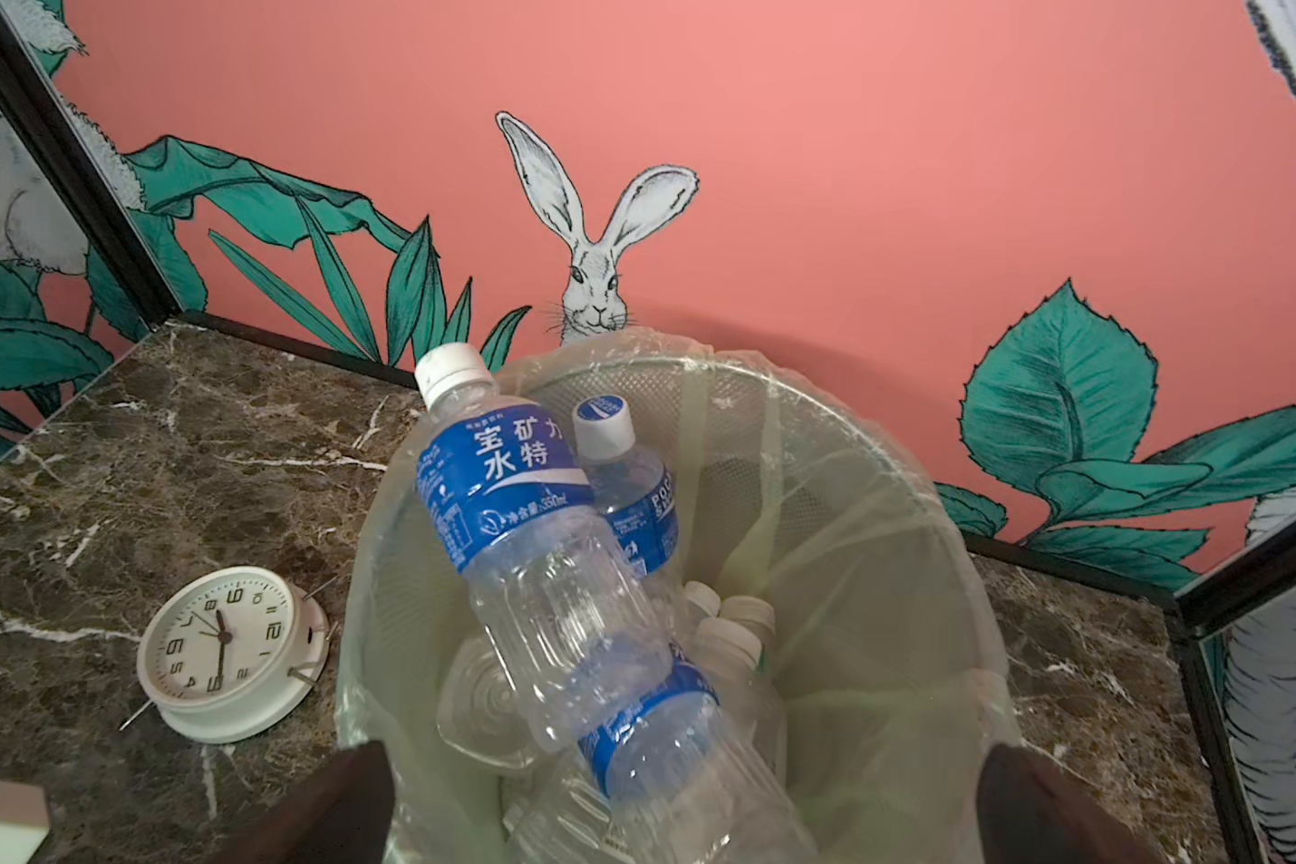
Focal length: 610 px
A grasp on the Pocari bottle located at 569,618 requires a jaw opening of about 6 cm.
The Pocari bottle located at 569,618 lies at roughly 24 cm from the camera.
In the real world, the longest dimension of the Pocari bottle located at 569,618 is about 16 cm.
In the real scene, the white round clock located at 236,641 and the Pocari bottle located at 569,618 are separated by 36 cm, point to point.
